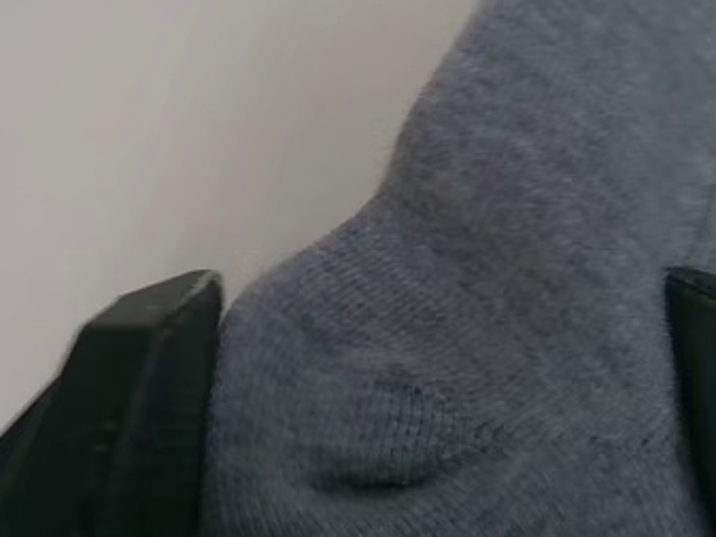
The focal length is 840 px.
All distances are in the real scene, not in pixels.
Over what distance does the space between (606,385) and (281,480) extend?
0.033 m

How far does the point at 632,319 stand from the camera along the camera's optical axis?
0.088m

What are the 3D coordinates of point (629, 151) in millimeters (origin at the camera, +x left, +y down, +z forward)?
(-30, -13, 94)

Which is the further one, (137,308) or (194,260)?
(194,260)

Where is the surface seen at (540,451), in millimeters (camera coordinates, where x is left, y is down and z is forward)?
(-17, 17, 80)

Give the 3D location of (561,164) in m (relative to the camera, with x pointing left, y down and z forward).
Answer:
(-0.022, -0.011, 0.090)

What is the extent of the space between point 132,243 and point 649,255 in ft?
0.213

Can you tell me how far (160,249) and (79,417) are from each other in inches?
1.96

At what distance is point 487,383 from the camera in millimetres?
82

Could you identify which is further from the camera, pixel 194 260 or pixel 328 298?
pixel 194 260

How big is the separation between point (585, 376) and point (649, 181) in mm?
25

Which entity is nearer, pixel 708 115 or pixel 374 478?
pixel 374 478

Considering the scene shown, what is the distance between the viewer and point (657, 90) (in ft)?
0.324

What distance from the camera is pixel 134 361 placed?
6.8 centimetres

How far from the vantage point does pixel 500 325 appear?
84mm

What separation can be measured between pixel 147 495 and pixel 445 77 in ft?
0.169

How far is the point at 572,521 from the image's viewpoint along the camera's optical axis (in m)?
0.077

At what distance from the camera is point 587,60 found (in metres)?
0.095

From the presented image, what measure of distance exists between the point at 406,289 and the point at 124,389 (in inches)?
1.19

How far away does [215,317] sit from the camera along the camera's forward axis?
0.274 feet

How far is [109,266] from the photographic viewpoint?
4.38 inches
